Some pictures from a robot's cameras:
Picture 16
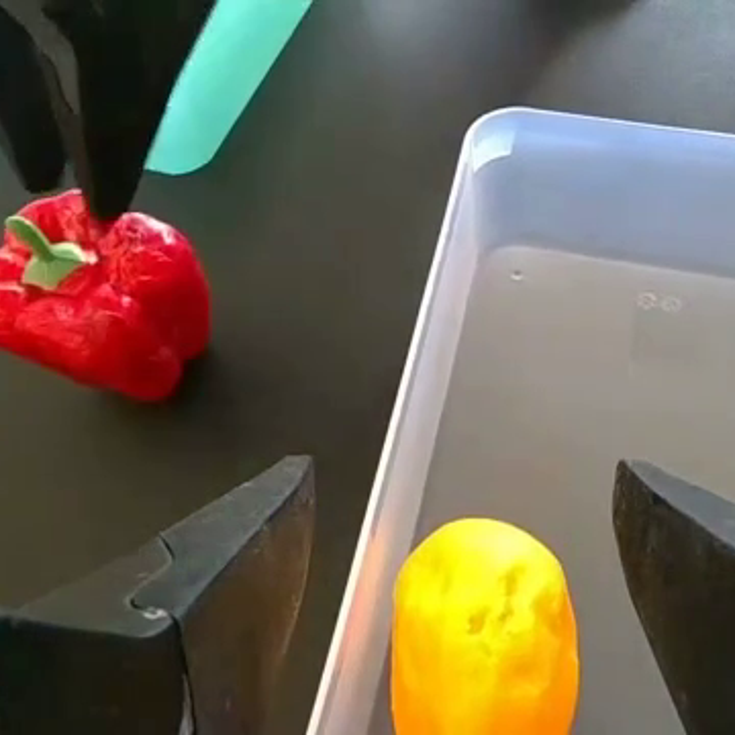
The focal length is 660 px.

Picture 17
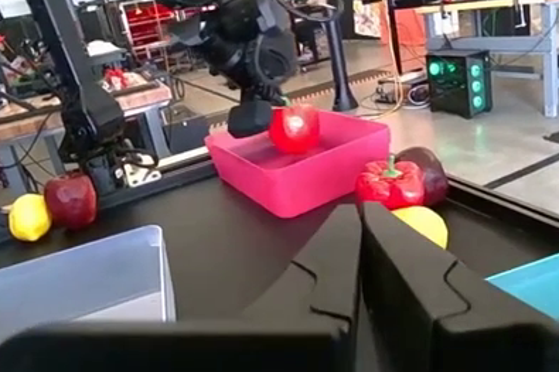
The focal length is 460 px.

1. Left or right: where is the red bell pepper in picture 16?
Left
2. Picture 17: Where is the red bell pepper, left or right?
Right
